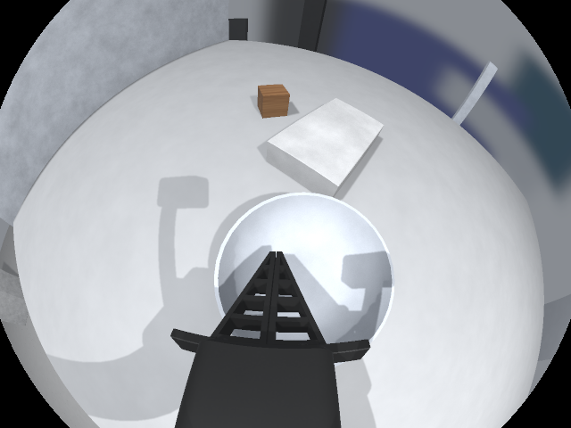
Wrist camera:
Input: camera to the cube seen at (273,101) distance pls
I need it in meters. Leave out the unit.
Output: 0.251
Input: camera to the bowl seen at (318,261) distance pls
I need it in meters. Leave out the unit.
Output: 0.175
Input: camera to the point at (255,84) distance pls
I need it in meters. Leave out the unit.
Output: 0.337
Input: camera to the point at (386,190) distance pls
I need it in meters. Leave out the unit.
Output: 0.232
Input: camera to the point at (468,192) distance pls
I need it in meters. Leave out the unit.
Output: 0.269
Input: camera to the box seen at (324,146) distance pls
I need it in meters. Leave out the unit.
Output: 0.204
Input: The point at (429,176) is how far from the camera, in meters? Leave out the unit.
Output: 0.264
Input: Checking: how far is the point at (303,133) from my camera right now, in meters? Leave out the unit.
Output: 0.212
